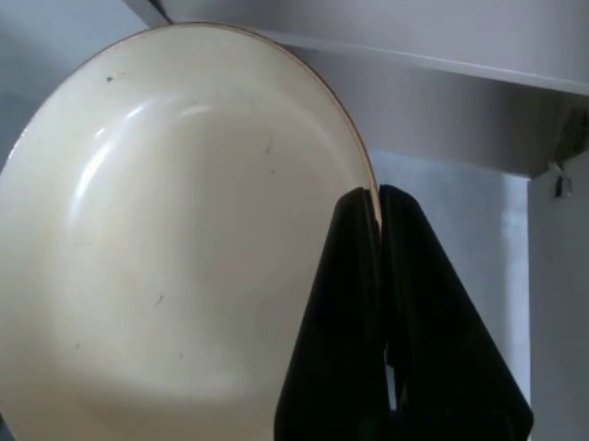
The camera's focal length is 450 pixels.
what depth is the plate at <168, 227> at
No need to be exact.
Depth: 18 centimeters.
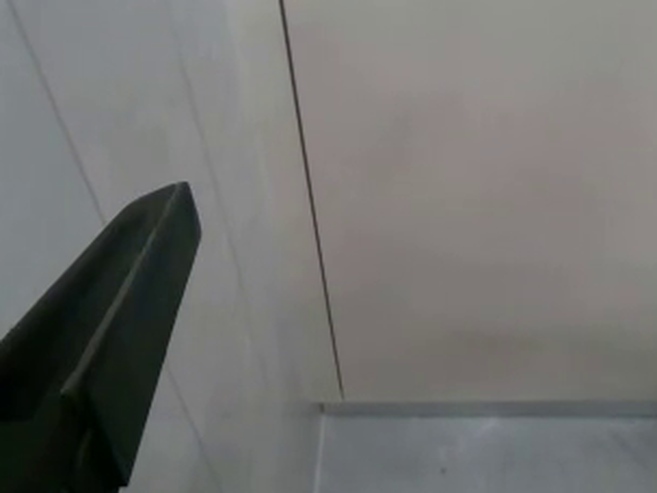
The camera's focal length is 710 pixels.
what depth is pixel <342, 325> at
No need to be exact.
Depth: 63 centimeters.
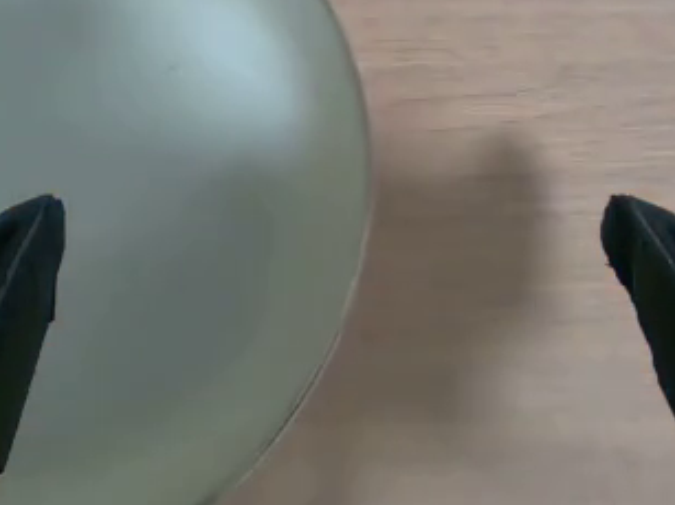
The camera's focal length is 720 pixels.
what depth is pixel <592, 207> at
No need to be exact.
Depth: 17 centimeters.
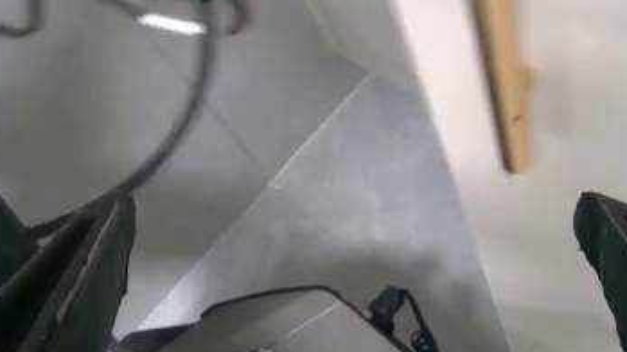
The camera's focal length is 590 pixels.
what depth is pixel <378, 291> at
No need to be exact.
Depth: 84 centimeters.
